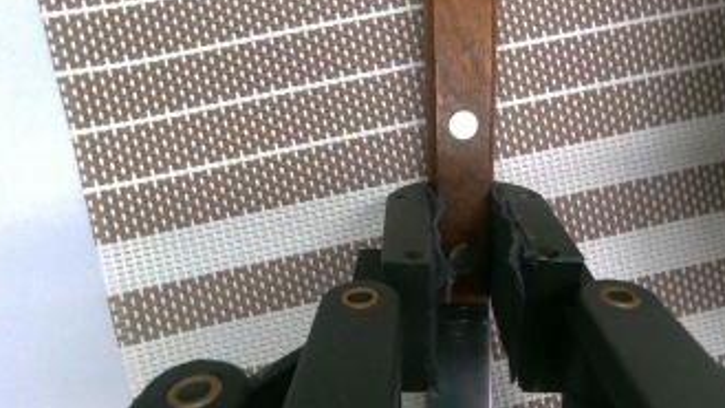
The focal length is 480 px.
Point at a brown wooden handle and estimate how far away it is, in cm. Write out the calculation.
Pixel: (472, 91)
Edge pixels: (428, 124), (492, 124)
Apparent size = 492 - 428 = 64 px
Physical size: about 1.2 cm
Distance from the camera = focal length * physical size / apparent size = 480 * 1.2 / 64 = 9.0 cm
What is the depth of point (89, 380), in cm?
10.6
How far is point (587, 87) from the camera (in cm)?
11.1
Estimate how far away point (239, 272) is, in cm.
10.8
